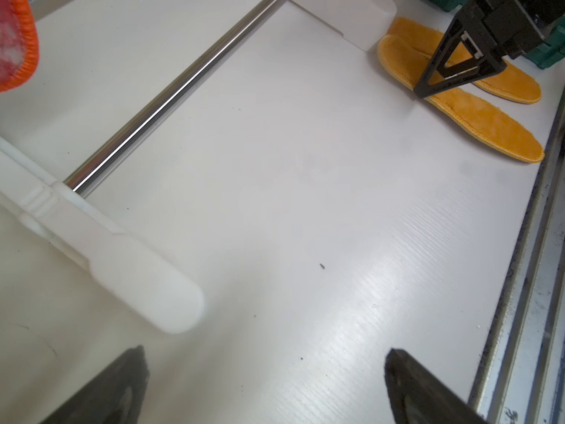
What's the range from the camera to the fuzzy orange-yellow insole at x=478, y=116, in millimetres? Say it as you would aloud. three hundred seven millimetres
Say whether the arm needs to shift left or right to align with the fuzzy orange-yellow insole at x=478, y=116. right
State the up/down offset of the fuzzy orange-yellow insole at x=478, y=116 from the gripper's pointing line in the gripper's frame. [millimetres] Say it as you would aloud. fifty-eight millimetres up
